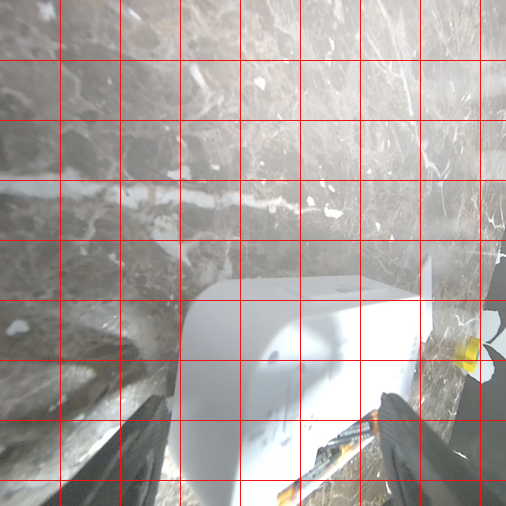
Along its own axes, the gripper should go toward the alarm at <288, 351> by 0.6 centimetres right and 2.3 centimetres up.
